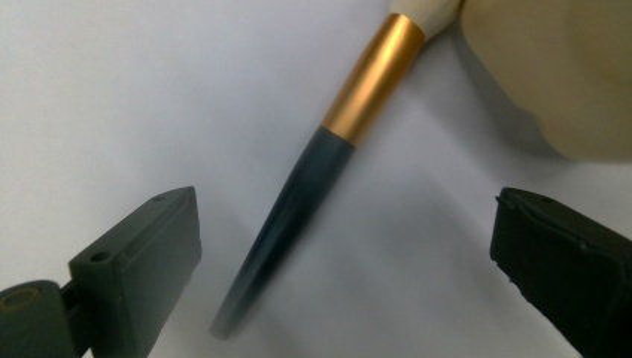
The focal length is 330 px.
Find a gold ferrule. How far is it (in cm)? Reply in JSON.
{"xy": [386, 58], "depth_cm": 11.1}
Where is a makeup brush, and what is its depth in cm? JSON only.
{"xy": [418, 18], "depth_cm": 10.8}
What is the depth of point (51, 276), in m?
0.148
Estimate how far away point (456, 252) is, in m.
0.128
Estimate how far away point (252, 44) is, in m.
0.135
